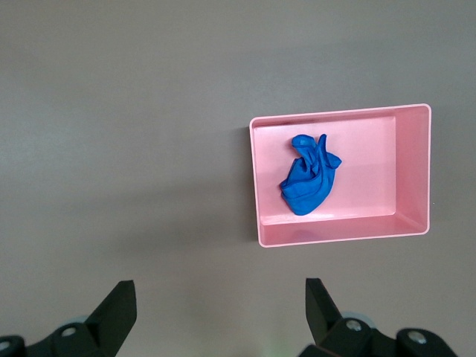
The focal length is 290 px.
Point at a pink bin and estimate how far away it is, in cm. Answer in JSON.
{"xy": [379, 197], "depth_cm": 62.3}
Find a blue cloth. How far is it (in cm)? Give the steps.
Pixel: (306, 187)
Edge pixels: (299, 215), (320, 137)
Apparent size = sqrt((320 - 299)^2 + (215 - 137)^2) = 81 px
True size ≈ 17.0 cm
Depth = focal length * true size / apparent size = 290 * 17.0 / 81 = 60.9 cm
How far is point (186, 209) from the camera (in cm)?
63.4
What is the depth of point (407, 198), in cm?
58.0
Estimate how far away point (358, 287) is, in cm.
65.9
